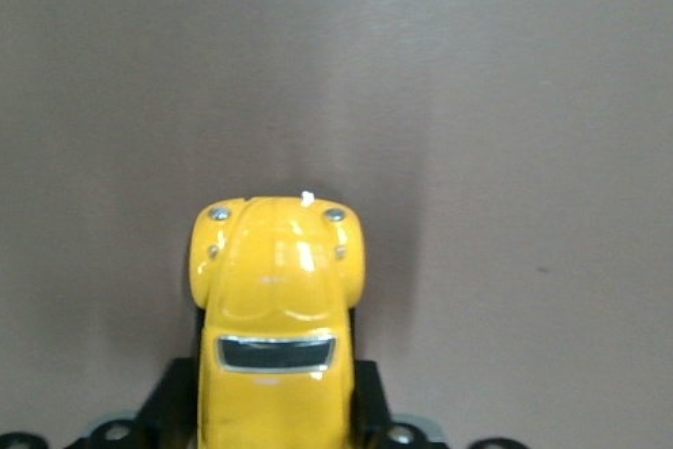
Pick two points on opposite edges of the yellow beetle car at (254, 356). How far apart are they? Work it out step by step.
Physical span ≈ 3.8 cm
Opposite edges: (200, 356), (352, 356)
Span in the image = 352 - 200 = 152 px
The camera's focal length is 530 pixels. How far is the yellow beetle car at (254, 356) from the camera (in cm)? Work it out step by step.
Depth = focal length × physical span / span in the image = 530 × 3.8 / 152 = 13.2 cm
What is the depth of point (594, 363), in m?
0.163
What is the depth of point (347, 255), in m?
0.139
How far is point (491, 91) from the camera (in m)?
0.158
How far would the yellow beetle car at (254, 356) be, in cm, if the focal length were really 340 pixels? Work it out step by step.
Depth = focal length × physical span / span in the image = 340 × 3.8 / 152 = 8.5 cm
